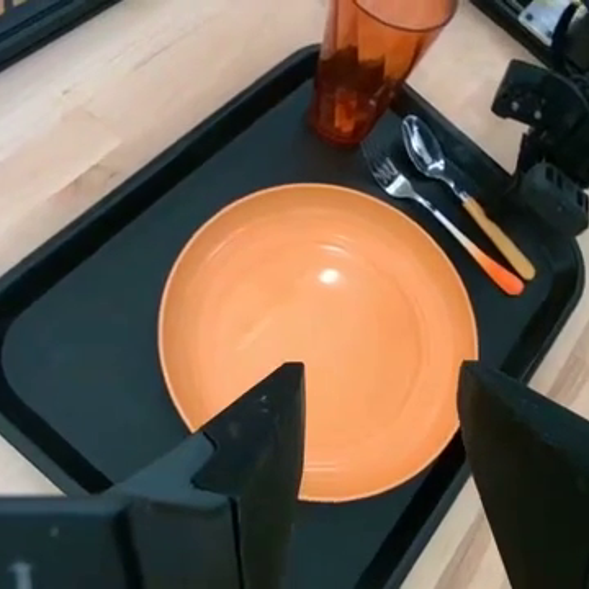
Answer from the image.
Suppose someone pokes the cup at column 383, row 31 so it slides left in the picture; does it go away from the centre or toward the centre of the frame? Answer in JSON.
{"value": "toward the centre"}

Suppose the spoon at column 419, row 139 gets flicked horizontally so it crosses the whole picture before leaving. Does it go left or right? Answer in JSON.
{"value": "left"}

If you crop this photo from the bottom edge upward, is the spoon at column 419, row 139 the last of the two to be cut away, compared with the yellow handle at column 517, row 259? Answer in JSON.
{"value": "yes"}

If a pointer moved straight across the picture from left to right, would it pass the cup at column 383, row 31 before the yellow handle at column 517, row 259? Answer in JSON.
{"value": "yes"}

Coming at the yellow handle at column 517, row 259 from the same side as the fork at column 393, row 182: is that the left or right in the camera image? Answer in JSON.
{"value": "left"}

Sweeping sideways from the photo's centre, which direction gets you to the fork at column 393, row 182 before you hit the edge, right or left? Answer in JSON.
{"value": "right"}

